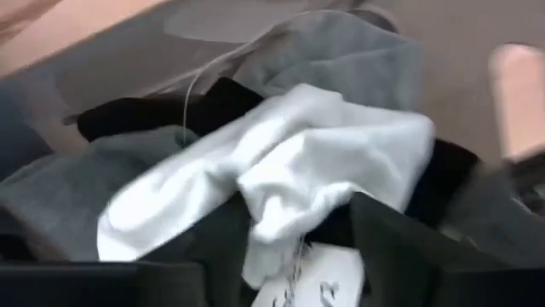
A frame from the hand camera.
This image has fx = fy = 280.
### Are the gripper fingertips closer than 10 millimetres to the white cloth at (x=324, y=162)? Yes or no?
No.

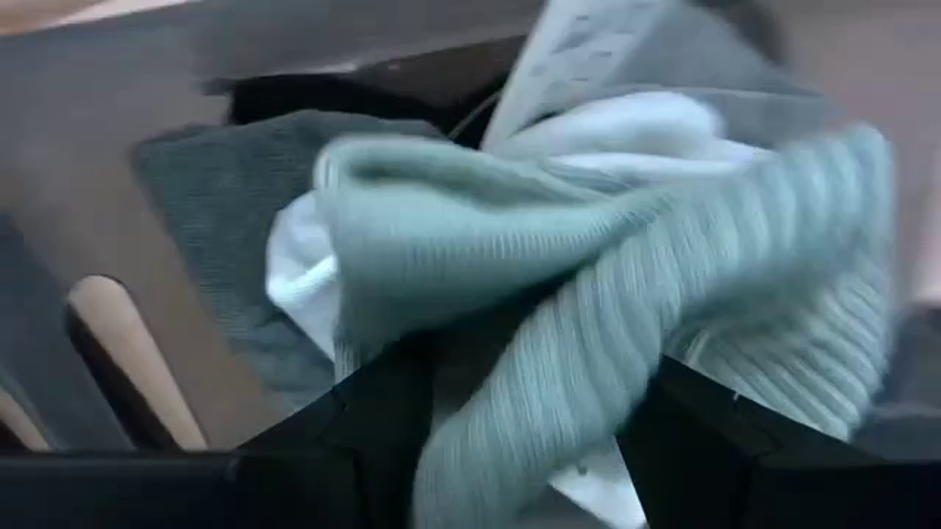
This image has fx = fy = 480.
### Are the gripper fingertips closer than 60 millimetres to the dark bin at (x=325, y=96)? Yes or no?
No.

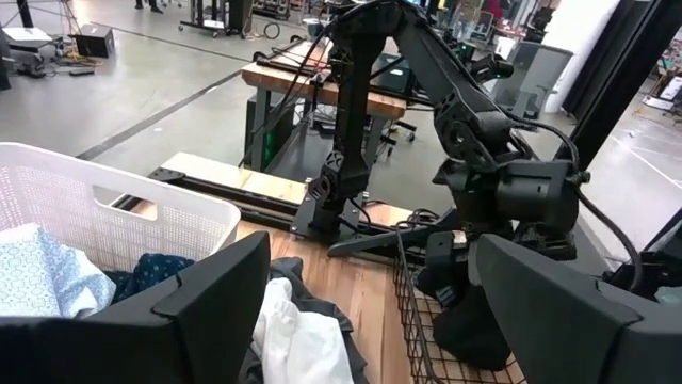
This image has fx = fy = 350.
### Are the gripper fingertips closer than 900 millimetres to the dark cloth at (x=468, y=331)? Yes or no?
Yes.

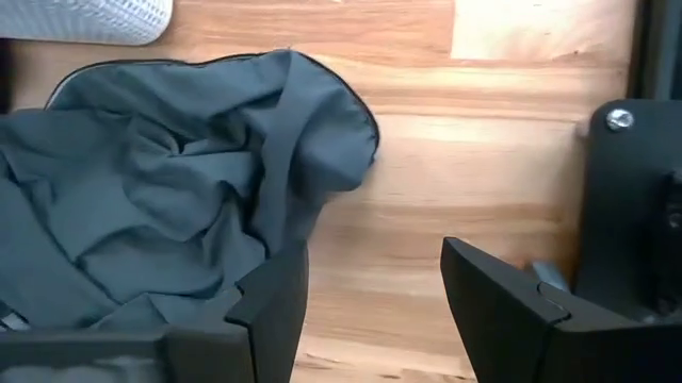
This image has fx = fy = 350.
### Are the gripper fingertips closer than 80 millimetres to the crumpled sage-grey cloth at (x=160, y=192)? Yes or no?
No.

